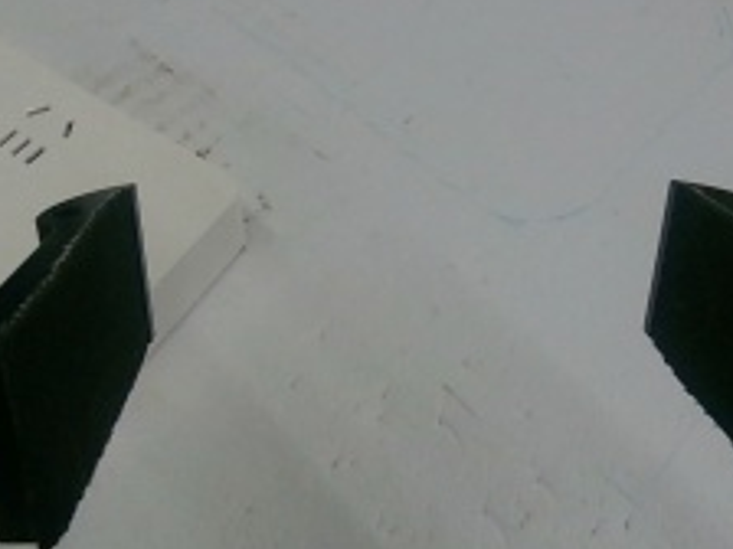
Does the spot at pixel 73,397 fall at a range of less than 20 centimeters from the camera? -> Yes
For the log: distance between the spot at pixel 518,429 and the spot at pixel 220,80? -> 17.7 centimeters
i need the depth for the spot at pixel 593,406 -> 22.5 centimeters
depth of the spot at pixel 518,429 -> 21.9 centimeters
